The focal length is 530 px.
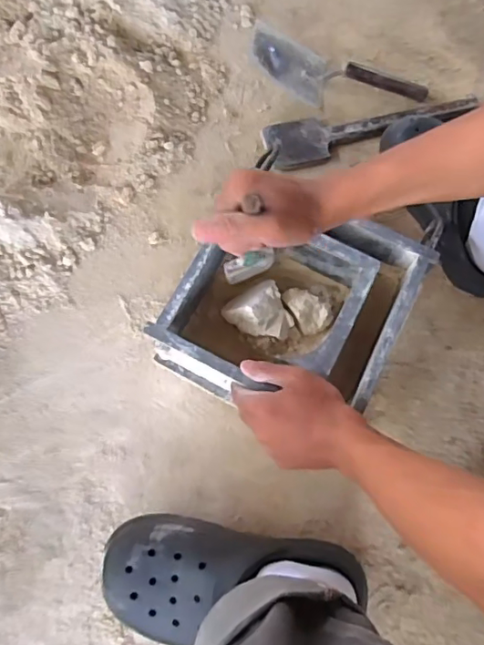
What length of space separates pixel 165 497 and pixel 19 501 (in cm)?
17.1

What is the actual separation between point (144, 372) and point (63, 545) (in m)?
0.208

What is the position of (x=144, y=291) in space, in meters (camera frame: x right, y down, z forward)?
(-0.125, -0.051, 0.713)

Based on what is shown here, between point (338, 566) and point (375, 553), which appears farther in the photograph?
point (375, 553)

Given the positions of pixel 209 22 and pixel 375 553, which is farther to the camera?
pixel 209 22

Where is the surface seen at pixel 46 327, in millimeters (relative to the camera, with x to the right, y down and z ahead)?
(-251, -5, 716)

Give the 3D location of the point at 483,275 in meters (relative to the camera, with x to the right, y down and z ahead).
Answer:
(0.314, -0.068, 0.655)

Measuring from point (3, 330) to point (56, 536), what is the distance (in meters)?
0.262

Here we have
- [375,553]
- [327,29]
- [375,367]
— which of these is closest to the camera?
[375,367]

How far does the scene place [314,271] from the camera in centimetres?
63.1

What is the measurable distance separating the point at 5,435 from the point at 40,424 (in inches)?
1.68

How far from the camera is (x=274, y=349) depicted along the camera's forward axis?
0.614 metres

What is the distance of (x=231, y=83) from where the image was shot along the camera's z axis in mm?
814

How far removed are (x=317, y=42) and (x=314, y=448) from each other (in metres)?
0.676

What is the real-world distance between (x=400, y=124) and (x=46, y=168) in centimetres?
50.6

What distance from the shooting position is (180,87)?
80.1cm

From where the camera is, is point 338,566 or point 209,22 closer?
point 338,566

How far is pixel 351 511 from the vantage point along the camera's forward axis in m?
0.639

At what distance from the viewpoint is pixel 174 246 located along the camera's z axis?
2.366 ft

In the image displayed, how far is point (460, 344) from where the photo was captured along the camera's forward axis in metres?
0.685

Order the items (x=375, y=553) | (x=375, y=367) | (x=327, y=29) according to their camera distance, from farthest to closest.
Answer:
(x=327, y=29) > (x=375, y=553) > (x=375, y=367)

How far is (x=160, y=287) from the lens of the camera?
0.712 m

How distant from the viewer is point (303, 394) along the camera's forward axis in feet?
1.656
